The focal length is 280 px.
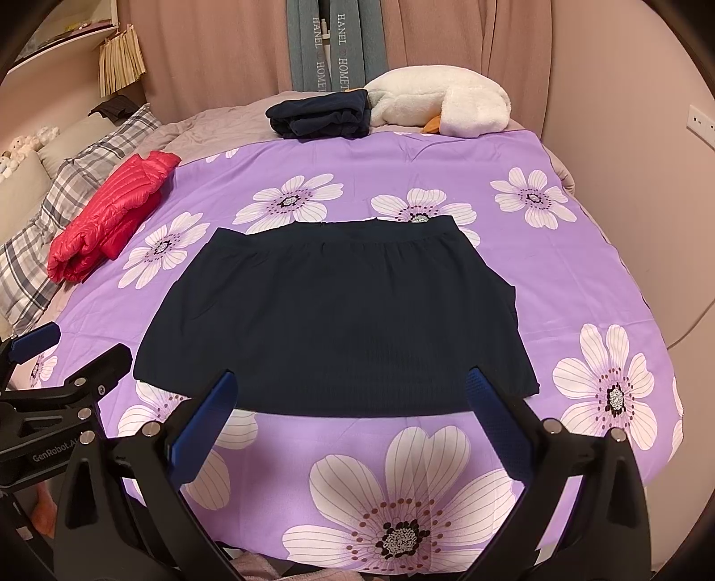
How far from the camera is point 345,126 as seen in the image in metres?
0.67

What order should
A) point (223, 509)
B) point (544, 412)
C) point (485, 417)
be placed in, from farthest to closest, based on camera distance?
point (544, 412) > point (223, 509) > point (485, 417)

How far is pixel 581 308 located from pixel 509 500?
32.1cm

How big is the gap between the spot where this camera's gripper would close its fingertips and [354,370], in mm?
192

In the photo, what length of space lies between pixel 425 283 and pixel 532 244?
26.8 centimetres

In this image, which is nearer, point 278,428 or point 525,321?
point 278,428

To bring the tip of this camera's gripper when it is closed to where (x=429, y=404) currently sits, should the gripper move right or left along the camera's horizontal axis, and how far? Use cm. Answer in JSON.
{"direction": "right", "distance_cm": 8.2}

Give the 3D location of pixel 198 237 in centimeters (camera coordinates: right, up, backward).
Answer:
(-36.1, 12.8, -55.9)

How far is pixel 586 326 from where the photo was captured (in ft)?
1.05

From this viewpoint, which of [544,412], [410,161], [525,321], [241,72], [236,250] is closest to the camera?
[544,412]

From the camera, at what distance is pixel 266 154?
0.71 metres

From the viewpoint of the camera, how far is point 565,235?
1.495ft

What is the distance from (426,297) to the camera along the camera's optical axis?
14.15 inches

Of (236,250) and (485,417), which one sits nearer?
(485,417)

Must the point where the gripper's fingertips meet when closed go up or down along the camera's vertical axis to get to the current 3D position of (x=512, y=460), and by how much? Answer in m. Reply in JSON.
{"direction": "down", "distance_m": 0.019}

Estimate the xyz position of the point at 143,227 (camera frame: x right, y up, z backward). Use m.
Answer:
(-0.629, 0.193, -0.632)

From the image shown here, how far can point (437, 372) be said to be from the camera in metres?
0.30

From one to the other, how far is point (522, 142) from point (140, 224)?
1.20 m

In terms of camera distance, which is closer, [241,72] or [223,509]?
[223,509]

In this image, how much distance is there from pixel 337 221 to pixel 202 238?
0.31 metres

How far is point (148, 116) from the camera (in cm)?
90.6

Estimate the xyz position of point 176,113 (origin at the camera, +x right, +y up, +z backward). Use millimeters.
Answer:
(-1094, 1101, -1162)

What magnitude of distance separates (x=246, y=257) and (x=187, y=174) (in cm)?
55.0

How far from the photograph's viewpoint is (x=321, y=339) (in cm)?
34.0

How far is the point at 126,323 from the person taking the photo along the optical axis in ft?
1.33

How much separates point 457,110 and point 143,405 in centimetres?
96.6

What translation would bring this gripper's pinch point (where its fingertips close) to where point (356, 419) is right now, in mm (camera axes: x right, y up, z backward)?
(2, -106, -157)
